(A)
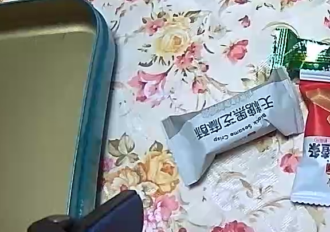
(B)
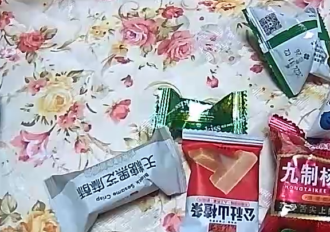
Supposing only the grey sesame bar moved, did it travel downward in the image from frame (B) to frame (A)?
No
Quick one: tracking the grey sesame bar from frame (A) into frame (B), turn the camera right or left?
Left
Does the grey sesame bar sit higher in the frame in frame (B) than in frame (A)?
No
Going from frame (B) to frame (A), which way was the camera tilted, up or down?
Down
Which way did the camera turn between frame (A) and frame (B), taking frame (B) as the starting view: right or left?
Left
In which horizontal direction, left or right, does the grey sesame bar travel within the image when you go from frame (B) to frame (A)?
Right
